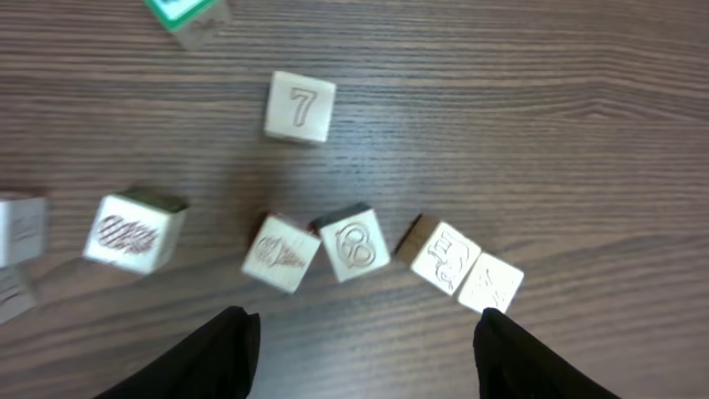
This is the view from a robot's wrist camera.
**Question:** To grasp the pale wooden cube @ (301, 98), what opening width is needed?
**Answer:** 30 mm

